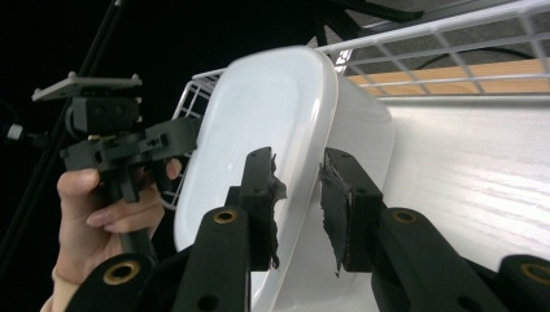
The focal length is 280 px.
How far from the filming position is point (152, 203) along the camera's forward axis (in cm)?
24.6

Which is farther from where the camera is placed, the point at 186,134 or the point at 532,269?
the point at 186,134

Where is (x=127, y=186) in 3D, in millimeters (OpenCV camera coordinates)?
(-110, 23, 210)

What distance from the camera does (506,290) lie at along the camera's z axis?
54 mm

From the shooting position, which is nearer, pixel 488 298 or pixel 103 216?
pixel 488 298

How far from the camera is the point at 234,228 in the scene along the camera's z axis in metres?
0.07

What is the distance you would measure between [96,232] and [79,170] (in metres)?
0.07

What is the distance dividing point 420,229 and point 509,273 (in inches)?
0.65

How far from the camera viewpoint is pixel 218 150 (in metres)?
0.19

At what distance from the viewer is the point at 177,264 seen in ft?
0.20

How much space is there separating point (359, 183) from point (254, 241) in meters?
0.03

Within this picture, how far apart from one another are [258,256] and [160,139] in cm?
13.5

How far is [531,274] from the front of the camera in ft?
0.17

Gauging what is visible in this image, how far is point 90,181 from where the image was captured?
19.8cm

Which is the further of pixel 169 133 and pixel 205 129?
pixel 205 129

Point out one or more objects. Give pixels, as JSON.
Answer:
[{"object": "tub", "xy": [260, 117]}, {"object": "wire basket", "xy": [446, 44]}]

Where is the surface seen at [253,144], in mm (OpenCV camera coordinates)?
(-12, -6, 166)

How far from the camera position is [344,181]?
8.0 centimetres
